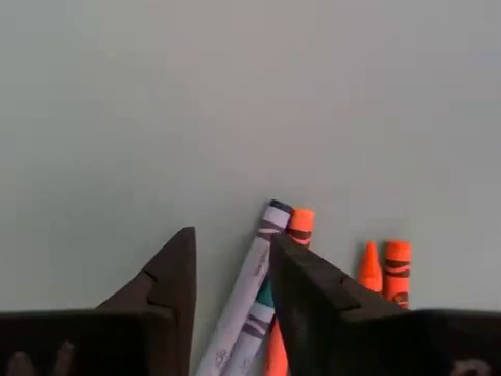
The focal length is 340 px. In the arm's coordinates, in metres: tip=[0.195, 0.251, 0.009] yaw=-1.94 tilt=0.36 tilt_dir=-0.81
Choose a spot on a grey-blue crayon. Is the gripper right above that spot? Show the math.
Grey-blue crayon: at (254, 274)
Where the gripper would land: (230, 242)
Offset right in the picture ~ 0.008 m
Offset up in the picture ~ -0.012 m
Picture right, in the arm's axes = (cos(yaw), sin(yaw)) = (cos(-1.94), sin(-1.94)) = (-0.361, -0.933)
Picture up, in the arm's axes = (-sin(yaw), cos(yaw)) = (0.933, -0.361)
Move = offset right * picture right + offset up * picture up = 0.008 * (-0.361, -0.933) + (-0.012) * (0.933, -0.361) = (-0.014, -0.003) m
New position = tip + move = (0.195, 0.251) + (-0.014, -0.003) = (0.181, 0.248) m
Length of the move = sqrt((-0.014)**2 + (-0.003)**2) = 0.014 m
Lined up (within 0.02 m)? 0.014 < 0.02, so yes
